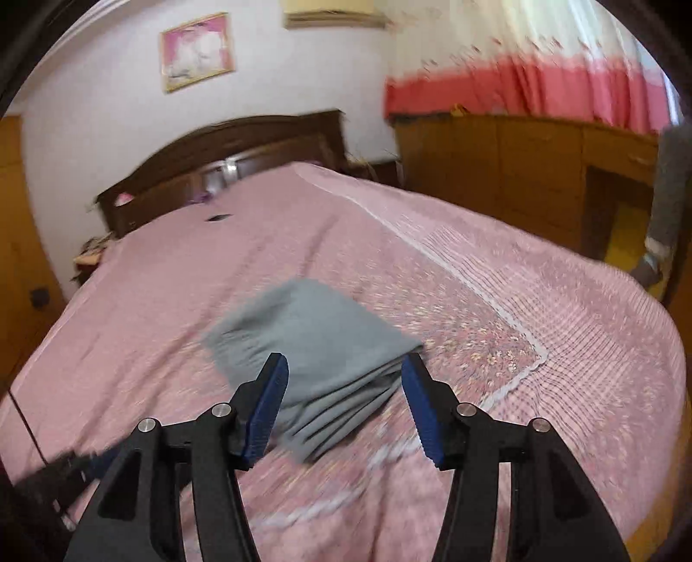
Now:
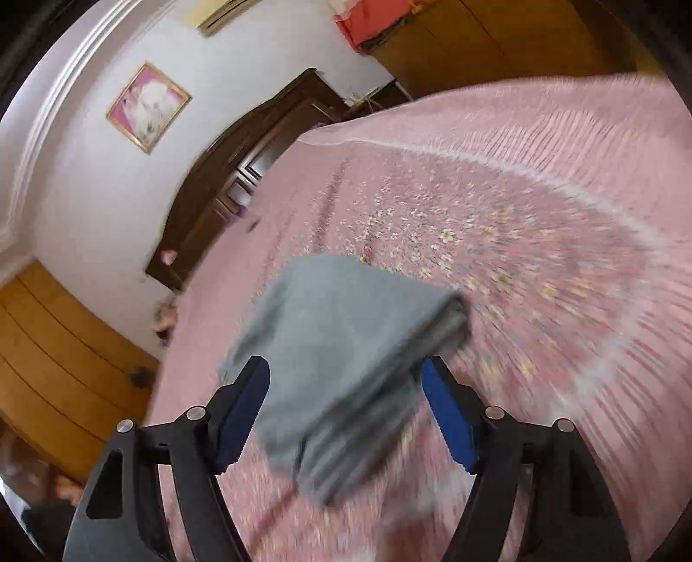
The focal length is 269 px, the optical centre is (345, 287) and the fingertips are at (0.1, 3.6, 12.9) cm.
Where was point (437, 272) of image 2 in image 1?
[406, 329]
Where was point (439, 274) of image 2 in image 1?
[409, 331]
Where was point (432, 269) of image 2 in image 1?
[403, 326]
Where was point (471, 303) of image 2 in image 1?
[428, 351]
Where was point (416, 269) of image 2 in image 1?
[392, 323]
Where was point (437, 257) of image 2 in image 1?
[409, 320]
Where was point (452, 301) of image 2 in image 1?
[418, 347]
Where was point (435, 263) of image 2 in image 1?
[406, 324]
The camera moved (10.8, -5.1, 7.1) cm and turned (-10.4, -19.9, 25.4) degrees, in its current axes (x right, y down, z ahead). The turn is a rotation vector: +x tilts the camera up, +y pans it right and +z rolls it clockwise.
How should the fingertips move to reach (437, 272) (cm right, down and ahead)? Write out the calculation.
Same point in image 1: (406, 329)
Lens distortion: small
Corrected for the turn = (406, 329) rotated by (10.4, 19.9, -25.4) degrees = (518, 226)
Parallax in x = 518 − 437 = 81 px
Pixels from centre = 518 − 345 = 173 px
Depth = (focal length × move right − pixels from centre × move ahead) / parallax = (269 × 10.8 − 173 × 7.1) / 81 = (2905.2 − 1228.3) / 81 = 1676.9 / 81 = 20.7 cm
Right of the camera ≈ 7.3 cm
Down from the camera ≈ -1.2 cm
From the fingertips = (right, down, depth) − fingertips = (7.3, -1.2, 20.7) − (0.1, 3.6, 12.9) = (7.2, -4.8, 7.8) cm
Would closing now pinch that exact spot? no
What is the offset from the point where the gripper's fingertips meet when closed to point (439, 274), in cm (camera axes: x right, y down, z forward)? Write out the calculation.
Same point in image 1: (409, 331)
Lens distortion: small
Corrected for the turn = (409, 331) rotated by (10.4, 19.9, -25.4) degrees = (522, 226)
Parallax in x = 522 − 439 = 83 px
Pixels from centre = 522 − 345 = 177 px
Depth = (focal length × move right − pixels from centre × move ahead) / parallax = (269 × 10.8 − 177 × 7.1) / 83 = (2905.2 − 1256.7) / 83 = 1648.5 / 83 = 19.9 cm
Right of the camera ≈ 7.2 cm
Down from the camera ≈ -1.0 cm
From the fingertips = (right, down, depth) − fingertips = (7.2, -1.0, 19.9) − (0.1, 3.6, 12.9) = (7.1, -4.6, 7.0) cm
Would closing now pinch that exact spot? no
